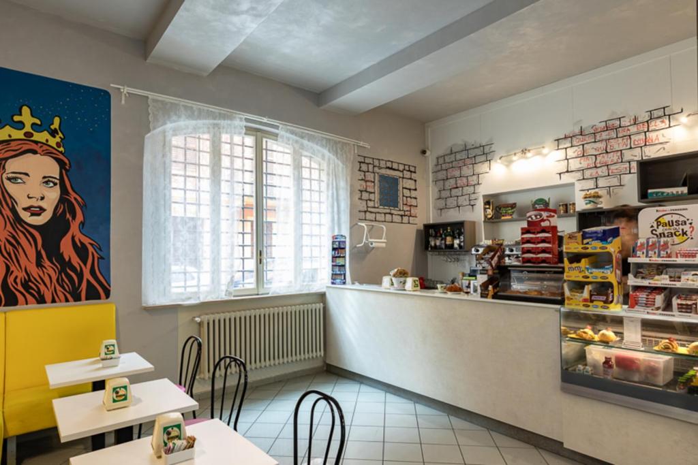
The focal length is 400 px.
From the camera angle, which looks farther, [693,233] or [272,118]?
[272,118]

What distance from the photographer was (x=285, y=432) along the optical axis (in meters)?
3.16

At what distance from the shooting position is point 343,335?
447 centimetres

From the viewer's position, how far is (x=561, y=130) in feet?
15.3

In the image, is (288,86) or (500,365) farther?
(288,86)

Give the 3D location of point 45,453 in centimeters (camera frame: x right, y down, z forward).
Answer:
(-215, 157, 285)

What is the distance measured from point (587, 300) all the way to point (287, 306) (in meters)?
2.93

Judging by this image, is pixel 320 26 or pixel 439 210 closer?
pixel 320 26

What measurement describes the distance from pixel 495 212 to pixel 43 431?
5.12 metres

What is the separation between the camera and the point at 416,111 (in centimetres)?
566

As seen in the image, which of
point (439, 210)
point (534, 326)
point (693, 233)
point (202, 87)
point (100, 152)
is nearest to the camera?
point (693, 233)

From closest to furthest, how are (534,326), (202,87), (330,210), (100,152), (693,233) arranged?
(693,233), (534,326), (100,152), (202,87), (330,210)

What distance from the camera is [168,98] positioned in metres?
3.67

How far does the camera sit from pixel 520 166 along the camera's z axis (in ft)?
16.5

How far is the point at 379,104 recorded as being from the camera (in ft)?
15.8

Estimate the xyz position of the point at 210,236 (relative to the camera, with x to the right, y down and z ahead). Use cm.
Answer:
(-134, 4, 388)

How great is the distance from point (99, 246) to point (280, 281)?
70.0 inches

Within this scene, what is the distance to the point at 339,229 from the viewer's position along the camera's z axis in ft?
16.2

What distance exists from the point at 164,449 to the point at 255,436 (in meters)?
1.79

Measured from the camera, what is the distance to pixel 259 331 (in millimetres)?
4184

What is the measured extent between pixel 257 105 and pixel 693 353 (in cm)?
410

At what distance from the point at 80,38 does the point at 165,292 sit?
2.23 meters

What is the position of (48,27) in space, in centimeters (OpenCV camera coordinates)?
(-238, -162, 318)
